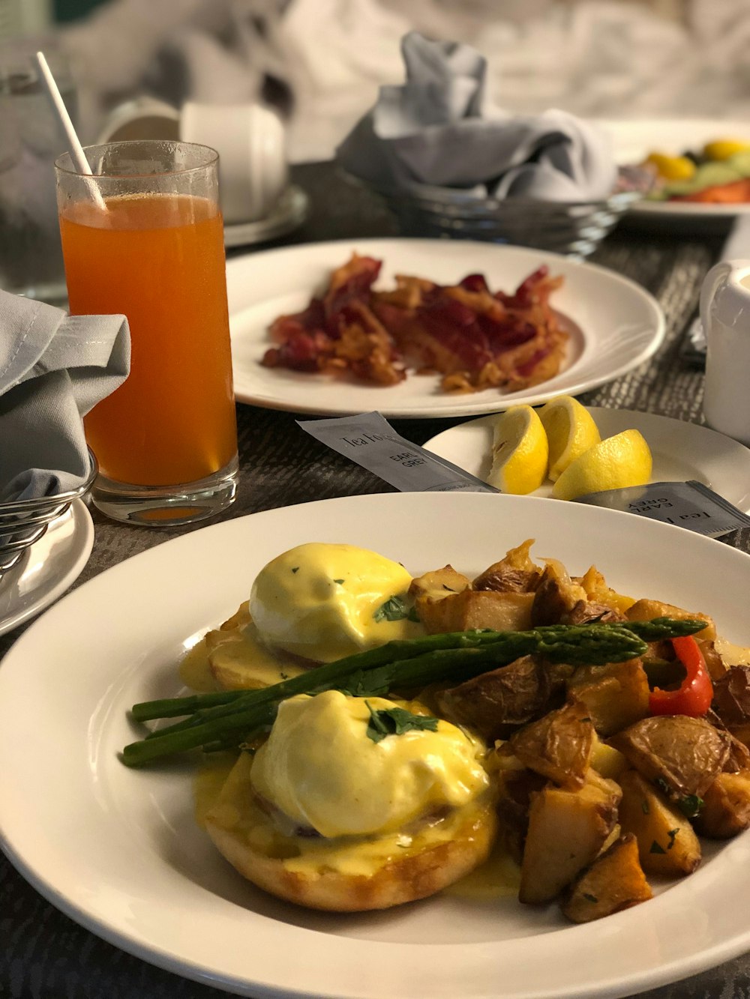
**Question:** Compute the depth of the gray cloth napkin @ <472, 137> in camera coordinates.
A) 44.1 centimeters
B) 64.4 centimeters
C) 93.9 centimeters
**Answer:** C

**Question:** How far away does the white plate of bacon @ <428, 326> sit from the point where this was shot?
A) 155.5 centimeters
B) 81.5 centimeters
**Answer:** B

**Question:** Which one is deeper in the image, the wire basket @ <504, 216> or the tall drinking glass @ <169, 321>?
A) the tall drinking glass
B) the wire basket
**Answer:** B

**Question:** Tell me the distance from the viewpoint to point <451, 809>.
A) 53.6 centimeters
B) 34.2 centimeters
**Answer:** A

